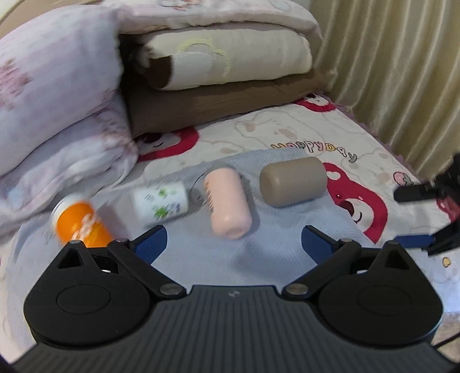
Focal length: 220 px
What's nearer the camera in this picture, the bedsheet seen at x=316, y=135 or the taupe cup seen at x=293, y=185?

taupe cup

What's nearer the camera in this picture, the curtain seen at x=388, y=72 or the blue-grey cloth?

blue-grey cloth

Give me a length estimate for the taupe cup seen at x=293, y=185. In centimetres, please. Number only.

11.9

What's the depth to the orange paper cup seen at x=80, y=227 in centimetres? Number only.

23.4

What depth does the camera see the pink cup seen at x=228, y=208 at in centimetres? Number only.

30.2

